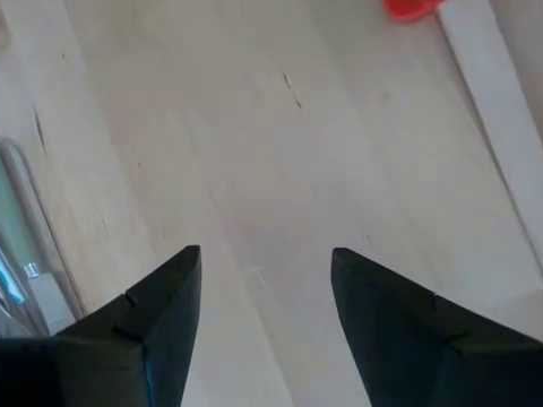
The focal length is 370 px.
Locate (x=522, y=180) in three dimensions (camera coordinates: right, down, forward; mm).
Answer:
(119, -11, 187)

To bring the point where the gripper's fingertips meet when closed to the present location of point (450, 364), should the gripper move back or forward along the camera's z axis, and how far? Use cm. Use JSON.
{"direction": "back", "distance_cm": 4.9}

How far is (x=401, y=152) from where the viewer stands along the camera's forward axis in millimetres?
196

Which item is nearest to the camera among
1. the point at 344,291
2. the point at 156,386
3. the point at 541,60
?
the point at 156,386

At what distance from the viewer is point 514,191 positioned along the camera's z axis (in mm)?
187

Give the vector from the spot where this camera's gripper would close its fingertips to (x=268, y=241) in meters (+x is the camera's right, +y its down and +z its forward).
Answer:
(-0.002, 0.003, 0.100)

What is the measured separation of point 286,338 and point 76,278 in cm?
14.3

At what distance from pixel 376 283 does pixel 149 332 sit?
1.96 inches

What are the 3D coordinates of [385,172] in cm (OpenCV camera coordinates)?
(5.8, -1.6, 19.8)

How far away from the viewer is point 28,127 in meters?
0.240

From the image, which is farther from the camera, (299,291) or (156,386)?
(299,291)

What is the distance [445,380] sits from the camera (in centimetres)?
6.2

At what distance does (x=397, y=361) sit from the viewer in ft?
0.246

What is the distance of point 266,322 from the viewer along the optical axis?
0.210 metres

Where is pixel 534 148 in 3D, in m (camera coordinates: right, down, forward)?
(0.124, -0.026, 0.186)

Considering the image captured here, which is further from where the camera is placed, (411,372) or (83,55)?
(83,55)

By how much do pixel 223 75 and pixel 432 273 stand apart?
15.7cm

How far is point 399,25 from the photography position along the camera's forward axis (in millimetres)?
196

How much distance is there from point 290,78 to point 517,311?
0.163 meters

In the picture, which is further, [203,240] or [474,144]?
[203,240]

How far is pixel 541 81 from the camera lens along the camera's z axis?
0.185 m

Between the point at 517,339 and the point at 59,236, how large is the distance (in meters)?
0.251

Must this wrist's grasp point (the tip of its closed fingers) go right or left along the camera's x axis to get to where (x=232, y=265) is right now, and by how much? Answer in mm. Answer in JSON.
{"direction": "left", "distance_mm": 23}

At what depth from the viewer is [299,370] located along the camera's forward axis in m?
0.207

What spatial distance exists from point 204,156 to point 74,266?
11.6 cm

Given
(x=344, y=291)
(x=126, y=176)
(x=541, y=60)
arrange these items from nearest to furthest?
(x=344, y=291), (x=541, y=60), (x=126, y=176)

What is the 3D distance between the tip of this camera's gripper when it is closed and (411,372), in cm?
4.9
